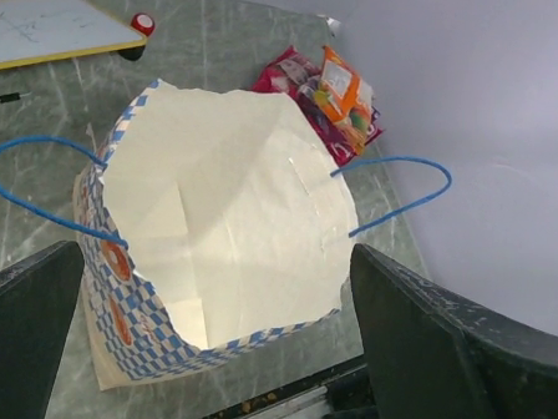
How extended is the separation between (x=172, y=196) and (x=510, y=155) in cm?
59.3

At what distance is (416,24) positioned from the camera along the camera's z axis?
39.26 inches

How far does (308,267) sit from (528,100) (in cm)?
54.4

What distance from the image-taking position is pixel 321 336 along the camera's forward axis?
2.593 feet

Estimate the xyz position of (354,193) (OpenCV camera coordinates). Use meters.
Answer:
(0.143, -0.030, 0.954)

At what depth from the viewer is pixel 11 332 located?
0.333ft

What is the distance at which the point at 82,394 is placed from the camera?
1.829 ft

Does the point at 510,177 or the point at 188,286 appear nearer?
the point at 188,286

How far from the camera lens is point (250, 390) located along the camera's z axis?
0.685m

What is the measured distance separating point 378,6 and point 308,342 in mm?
730

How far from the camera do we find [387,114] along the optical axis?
108.0 centimetres

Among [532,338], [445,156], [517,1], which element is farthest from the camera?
[445,156]

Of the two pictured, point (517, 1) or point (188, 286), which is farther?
point (517, 1)

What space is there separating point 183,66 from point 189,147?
260 millimetres

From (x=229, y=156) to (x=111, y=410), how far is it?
34.2 cm

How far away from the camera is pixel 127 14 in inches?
31.27

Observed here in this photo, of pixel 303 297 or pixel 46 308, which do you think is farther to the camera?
pixel 303 297

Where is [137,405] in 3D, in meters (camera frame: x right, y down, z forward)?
(-0.174, 0.241, 0.591)

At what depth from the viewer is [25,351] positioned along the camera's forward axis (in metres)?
0.109

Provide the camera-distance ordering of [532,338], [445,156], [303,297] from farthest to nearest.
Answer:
[445,156] → [303,297] → [532,338]

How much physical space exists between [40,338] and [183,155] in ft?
1.794

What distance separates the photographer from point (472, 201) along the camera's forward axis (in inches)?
37.53

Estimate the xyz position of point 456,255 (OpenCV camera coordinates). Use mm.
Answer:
(347, 89, 997)
